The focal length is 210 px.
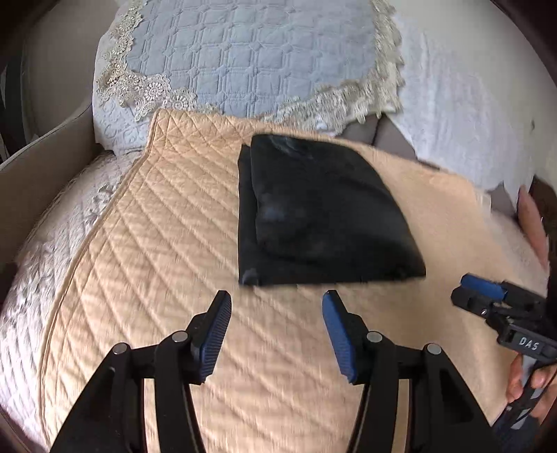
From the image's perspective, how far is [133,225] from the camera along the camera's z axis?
21.3cm

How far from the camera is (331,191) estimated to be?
23.3cm

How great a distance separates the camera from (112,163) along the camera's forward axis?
0.330 metres

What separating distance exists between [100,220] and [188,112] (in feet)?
0.836

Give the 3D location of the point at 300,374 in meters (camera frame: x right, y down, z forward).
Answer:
(0.019, 0.101, 0.139)

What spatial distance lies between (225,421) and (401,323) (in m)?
0.186

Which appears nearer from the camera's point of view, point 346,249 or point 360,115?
point 346,249

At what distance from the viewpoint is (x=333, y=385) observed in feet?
0.440

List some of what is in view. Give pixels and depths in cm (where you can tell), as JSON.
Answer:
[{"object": "black garment", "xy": [324, 216], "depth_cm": 19.0}, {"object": "white textured cover", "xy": [463, 105]}, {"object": "tan quilted cover", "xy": [146, 251], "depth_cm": 19.4}, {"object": "pale blue quilted pillow", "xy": [251, 56], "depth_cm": 30.2}]

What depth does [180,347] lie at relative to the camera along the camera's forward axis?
6.7 centimetres

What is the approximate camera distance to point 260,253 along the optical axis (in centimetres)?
19.3

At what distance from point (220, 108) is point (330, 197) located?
11.72 inches

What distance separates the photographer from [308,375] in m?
0.139

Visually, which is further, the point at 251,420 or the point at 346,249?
the point at 346,249

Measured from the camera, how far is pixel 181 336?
73 mm

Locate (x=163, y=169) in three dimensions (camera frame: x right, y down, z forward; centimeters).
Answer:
(-17.6, -11.1, 29.5)

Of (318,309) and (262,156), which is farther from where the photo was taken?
(262,156)

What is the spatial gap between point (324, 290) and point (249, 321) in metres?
0.077
